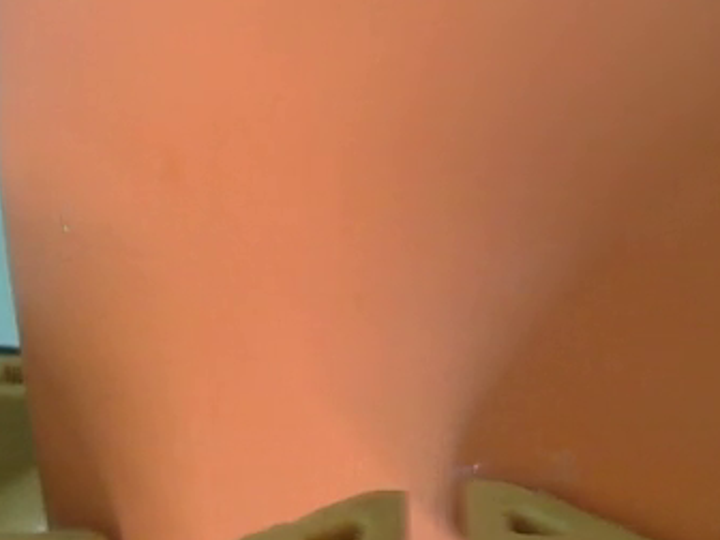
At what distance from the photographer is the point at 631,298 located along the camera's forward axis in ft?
0.285

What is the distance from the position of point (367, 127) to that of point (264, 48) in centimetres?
1.9

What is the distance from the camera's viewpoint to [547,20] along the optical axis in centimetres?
8.6

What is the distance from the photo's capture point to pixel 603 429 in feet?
0.297

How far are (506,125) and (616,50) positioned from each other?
1.4 centimetres

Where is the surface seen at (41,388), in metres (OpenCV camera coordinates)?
(-0.059, 0.022, 0.165)

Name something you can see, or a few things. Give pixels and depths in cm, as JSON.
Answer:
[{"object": "paper", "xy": [399, 140], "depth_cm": 9.9}]

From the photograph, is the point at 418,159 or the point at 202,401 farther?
the point at 202,401

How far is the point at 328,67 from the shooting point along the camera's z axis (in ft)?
0.341

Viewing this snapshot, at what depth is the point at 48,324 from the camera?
0.515 feet

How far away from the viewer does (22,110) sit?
0.147 meters

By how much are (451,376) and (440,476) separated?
13 millimetres

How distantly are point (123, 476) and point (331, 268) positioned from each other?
66 millimetres

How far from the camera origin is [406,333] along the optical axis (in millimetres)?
104

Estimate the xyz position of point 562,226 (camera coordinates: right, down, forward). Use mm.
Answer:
(22, -5, 89)

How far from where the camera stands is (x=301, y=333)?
0.377ft

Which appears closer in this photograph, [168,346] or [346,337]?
[346,337]

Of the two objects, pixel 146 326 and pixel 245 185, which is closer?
pixel 245 185
